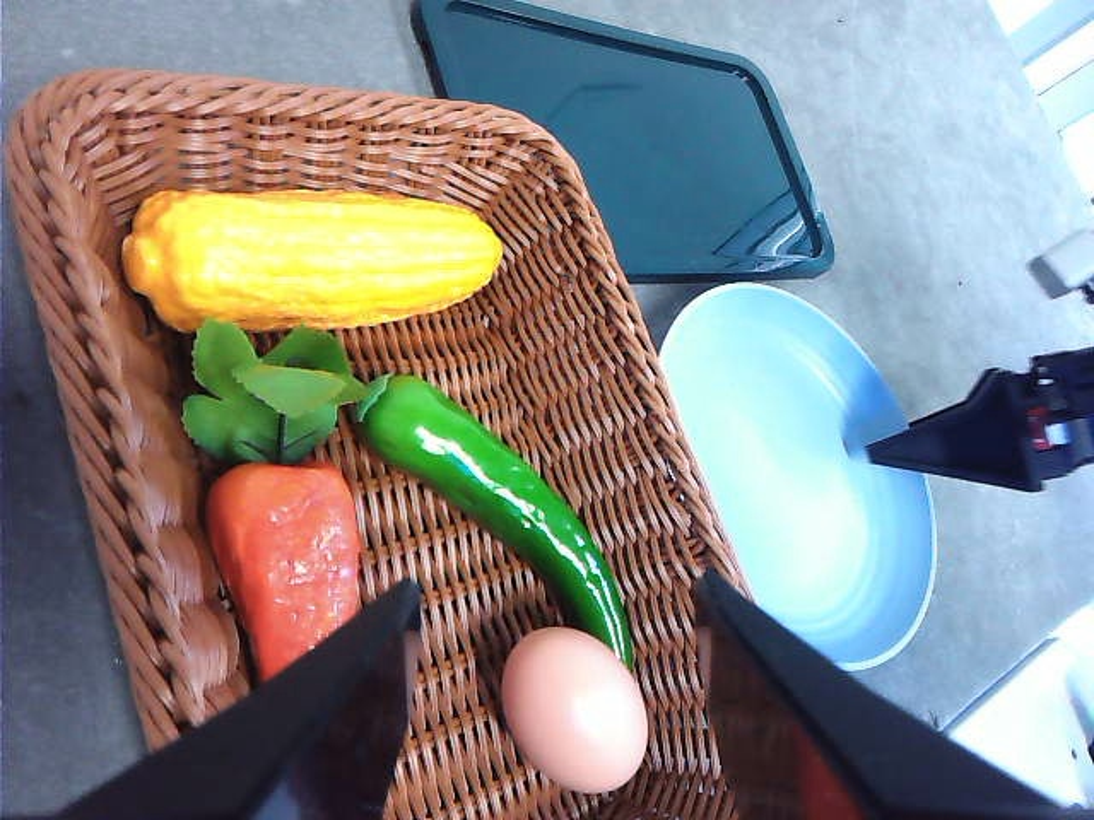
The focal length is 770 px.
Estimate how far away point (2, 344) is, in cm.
24.3
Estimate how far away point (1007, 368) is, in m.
0.623
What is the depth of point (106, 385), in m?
0.196
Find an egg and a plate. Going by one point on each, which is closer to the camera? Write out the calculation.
Egg: pixel (571, 699), depth: about 25.0 cm
Plate: pixel (783, 402), depth: about 44.4 cm
Compare the depths: 25.0 < 44.4
Closer: egg
